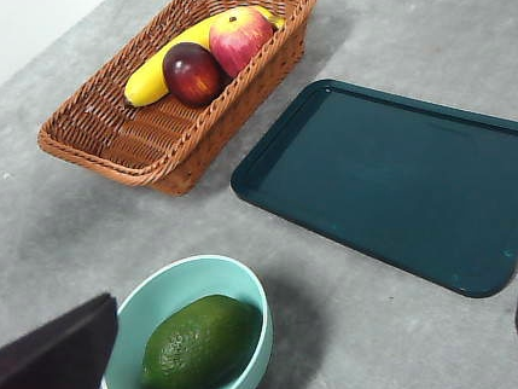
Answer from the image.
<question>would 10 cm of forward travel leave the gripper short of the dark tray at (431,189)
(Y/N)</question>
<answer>Y</answer>
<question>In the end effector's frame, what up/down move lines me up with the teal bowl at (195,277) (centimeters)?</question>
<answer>down: 14.2 cm</answer>
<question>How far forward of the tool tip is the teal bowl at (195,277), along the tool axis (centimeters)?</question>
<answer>around 24.6 cm</answer>
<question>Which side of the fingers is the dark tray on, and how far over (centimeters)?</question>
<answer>right: 9.4 cm</answer>
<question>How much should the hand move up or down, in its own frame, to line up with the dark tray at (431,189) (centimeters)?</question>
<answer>down: 9.8 cm</answer>
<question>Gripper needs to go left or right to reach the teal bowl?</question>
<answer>left</answer>
